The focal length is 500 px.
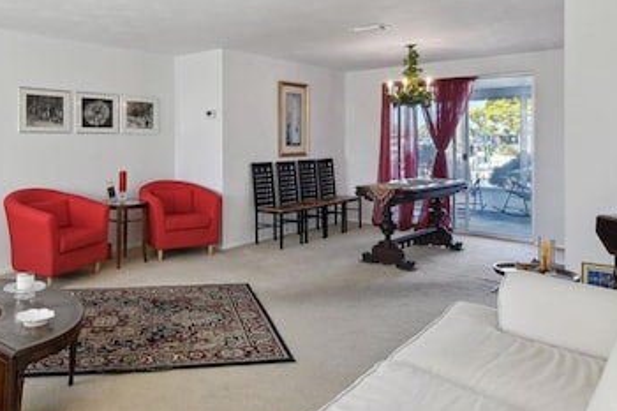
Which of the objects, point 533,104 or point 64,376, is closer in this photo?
point 64,376

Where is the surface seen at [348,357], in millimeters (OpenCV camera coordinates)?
(208, 920, 3281)

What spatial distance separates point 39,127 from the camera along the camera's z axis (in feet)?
15.7

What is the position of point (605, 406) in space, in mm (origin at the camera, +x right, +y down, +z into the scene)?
(627, 430, 1285)

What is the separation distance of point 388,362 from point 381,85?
21.4 feet

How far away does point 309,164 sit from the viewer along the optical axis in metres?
7.44

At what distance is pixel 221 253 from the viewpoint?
590 centimetres

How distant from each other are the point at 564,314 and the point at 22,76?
15.8ft

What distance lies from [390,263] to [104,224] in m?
3.01

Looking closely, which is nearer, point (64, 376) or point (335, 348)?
point (64, 376)

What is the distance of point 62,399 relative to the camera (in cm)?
249

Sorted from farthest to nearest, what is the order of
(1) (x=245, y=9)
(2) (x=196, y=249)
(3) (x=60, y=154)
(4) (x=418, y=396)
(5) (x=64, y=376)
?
(2) (x=196, y=249) → (3) (x=60, y=154) → (1) (x=245, y=9) → (5) (x=64, y=376) → (4) (x=418, y=396)

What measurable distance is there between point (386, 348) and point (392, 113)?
507 centimetres

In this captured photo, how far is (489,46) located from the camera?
20.7ft

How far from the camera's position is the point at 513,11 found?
459 cm

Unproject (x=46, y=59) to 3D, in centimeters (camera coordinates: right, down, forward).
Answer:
(-276, -154, 474)

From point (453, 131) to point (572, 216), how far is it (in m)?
3.60

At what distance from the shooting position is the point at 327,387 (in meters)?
2.88

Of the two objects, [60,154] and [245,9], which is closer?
[245,9]

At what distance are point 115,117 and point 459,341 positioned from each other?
15.4 ft

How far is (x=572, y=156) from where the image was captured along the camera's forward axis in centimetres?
402

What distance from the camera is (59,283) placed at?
4360mm

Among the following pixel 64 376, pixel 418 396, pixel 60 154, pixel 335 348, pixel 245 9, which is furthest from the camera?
pixel 60 154
